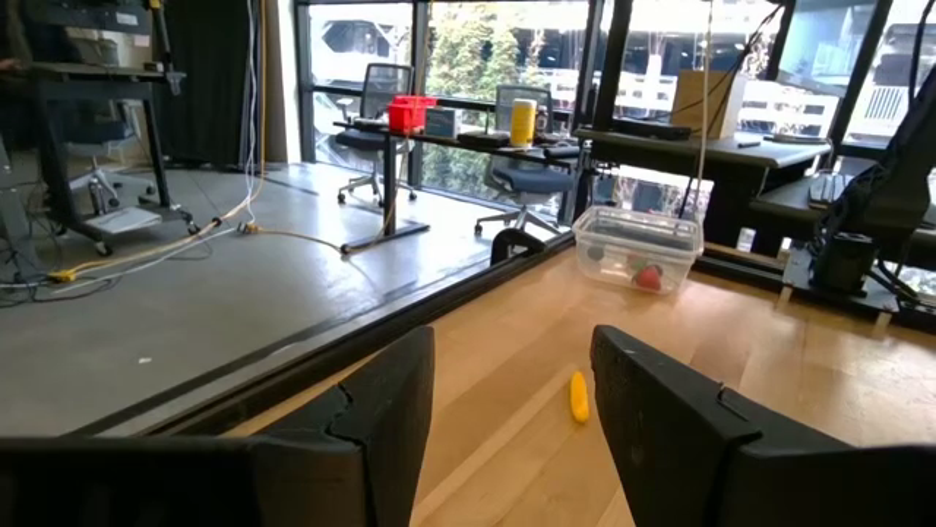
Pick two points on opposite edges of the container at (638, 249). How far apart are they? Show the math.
Actual span ≈ 14.6 cm
Edge pixels: (577, 239), (694, 260)
Span in the image = √((694 − 577)² + (260 − 239)²) = 119 px
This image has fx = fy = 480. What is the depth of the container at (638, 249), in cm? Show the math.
Distance from the camera = focal length × actual span ÷ span in the image = 480 × 14.6 ÷ 119 = 58.9 cm
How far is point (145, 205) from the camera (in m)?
3.183
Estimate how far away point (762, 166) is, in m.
0.903
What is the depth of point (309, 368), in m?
0.389
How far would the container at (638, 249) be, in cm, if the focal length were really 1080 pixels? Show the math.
Distance from the camera = focal length × actual span ÷ span in the image = 1080 × 14.6 ÷ 119 = 132.5 cm
